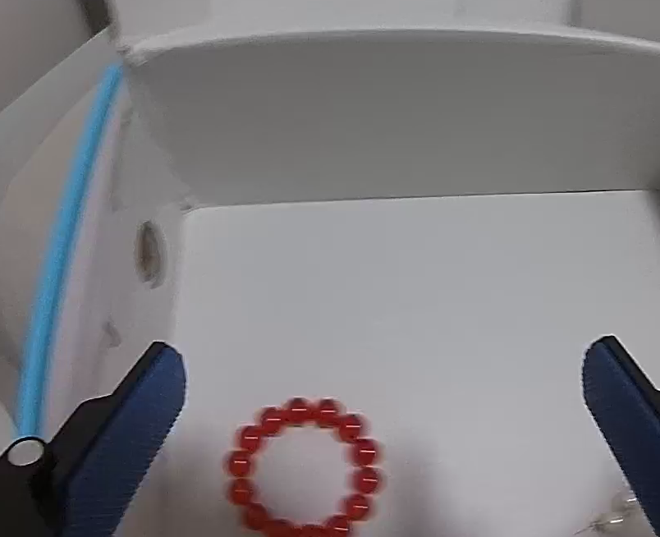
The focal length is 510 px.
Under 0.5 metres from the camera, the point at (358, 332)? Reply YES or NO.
YES

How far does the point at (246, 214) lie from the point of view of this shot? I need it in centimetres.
Approx. 30.0 centimetres

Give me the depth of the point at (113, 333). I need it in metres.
Approx. 0.198 metres

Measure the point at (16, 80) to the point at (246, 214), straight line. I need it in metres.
Approx. 0.680 metres

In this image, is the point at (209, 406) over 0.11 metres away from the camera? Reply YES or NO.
YES

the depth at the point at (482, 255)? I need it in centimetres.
Approx. 28.2 centimetres

